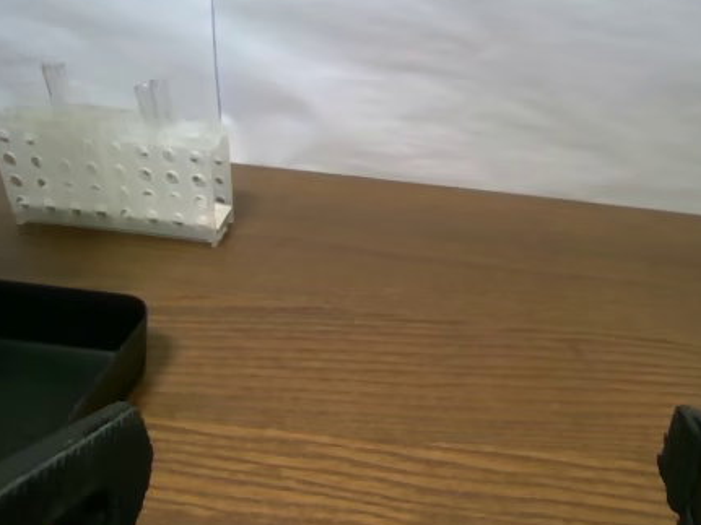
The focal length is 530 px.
What's the lateral misalignment of the black tray at (13, 355) relative to the jaws in meters? Round it. Format: JSON Count right as positive. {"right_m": -0.25}
tcp to the black tray at (13, 355) along the approach axis, how far
(in meters) Round it. Format: JSON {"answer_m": 0.19}
